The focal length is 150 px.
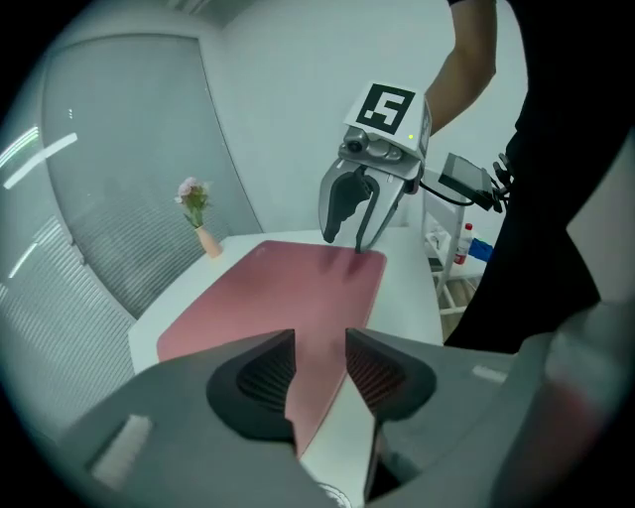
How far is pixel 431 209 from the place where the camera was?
69.4cm

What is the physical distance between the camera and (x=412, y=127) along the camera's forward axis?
101 millimetres

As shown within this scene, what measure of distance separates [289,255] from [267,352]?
34.7cm

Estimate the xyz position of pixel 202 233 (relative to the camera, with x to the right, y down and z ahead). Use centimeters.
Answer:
(-44.3, -7.5, 49.2)

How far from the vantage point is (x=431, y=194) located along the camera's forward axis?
66.0cm

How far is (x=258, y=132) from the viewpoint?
2.724ft

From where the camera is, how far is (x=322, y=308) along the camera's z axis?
0.808 feet

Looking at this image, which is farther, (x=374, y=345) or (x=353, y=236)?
(x=353, y=236)

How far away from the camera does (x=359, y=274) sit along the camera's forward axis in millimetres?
287

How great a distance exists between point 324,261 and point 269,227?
104.1cm

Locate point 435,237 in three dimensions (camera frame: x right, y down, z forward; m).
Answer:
(0.742, -0.099, 0.807)

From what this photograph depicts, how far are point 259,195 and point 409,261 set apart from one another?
1.15 metres

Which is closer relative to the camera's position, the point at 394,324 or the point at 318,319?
the point at 394,324

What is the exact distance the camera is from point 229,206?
982 millimetres

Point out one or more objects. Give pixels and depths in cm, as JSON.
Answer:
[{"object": "flower", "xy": [199, 213], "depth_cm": 47.7}]

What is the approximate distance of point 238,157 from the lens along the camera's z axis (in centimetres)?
94.2

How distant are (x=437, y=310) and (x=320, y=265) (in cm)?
24.0

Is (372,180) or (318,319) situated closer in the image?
(372,180)
